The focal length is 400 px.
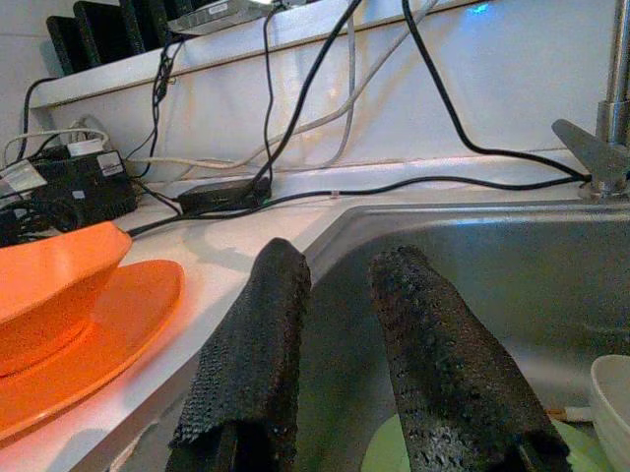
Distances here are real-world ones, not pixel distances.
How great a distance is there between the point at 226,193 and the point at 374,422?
34.8cm

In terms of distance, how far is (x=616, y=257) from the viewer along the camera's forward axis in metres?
0.34

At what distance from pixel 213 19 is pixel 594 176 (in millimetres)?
440

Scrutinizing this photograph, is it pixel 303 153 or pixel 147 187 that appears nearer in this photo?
pixel 303 153

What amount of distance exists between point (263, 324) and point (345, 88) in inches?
17.83

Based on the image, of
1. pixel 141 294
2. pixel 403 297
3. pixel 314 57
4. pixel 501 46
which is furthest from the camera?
pixel 314 57

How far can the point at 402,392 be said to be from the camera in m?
0.08

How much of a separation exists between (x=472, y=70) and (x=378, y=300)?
0.41 meters

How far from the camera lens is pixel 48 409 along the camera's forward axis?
0.20 meters

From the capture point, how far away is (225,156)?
0.60 meters

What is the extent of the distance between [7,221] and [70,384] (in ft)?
1.33

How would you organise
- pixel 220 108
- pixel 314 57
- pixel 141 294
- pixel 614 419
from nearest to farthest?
pixel 614 419
pixel 141 294
pixel 314 57
pixel 220 108

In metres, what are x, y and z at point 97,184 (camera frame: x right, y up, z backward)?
(-0.341, 0.077, -0.622)

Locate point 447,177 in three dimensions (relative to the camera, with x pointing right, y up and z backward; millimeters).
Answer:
(159, 65, -460)

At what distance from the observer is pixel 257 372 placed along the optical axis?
2.37 inches

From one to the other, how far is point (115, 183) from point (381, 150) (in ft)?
1.43

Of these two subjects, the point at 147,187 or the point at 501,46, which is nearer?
the point at 501,46

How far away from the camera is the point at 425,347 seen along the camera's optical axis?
0.228 feet

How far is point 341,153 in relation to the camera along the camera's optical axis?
20.49 inches

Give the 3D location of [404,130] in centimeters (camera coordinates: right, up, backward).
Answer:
(11.2, 12.5, -47.8)

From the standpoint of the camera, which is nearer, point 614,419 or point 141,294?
point 614,419

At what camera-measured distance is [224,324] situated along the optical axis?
0.07 metres

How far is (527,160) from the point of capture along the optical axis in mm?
419
